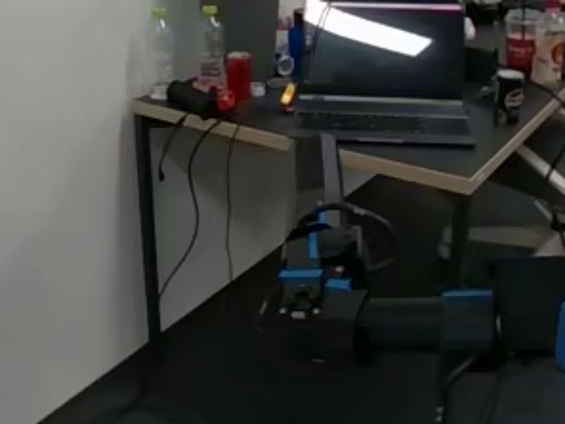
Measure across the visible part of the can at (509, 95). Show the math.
Real size ≈ 11.0 cm
Edge pixels: (509, 69), (509, 123)
Size in the image = 123 − 69 = 54 px
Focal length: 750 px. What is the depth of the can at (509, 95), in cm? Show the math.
Depth = focal length × real size / size in the image = 750 × 11.0 / 54 = 152.8 cm
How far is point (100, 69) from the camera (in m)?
1.595
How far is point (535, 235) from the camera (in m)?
2.417
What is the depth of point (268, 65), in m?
1.786
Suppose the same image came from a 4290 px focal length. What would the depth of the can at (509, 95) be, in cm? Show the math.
Depth = focal length × real size / size in the image = 4290 × 11.0 / 54 = 873.9 cm
